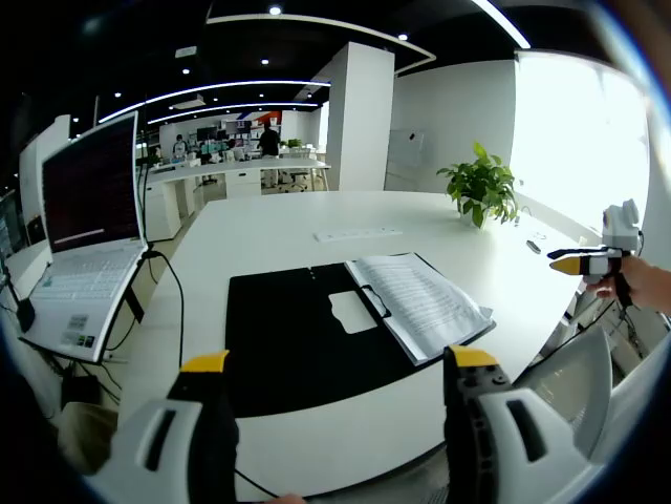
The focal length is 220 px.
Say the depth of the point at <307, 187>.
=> 413 centimeters
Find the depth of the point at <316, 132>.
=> 622 centimeters
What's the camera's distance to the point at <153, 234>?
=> 197 centimeters
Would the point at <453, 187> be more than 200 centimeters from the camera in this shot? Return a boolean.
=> False
